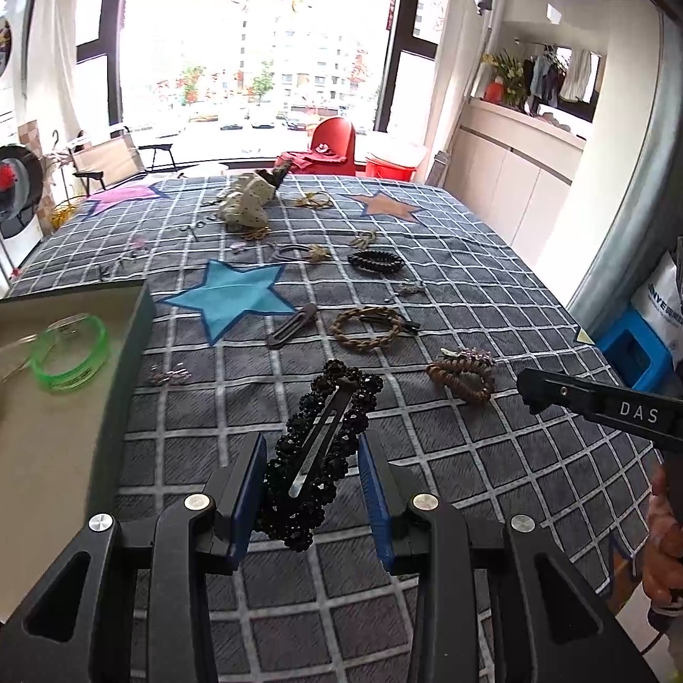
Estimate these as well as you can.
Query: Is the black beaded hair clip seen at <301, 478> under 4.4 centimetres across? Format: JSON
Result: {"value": true}
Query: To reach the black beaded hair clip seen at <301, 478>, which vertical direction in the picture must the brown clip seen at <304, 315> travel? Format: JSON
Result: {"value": "down"}
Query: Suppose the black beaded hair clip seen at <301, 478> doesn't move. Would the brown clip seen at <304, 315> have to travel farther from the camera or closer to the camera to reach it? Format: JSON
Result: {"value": "closer"}
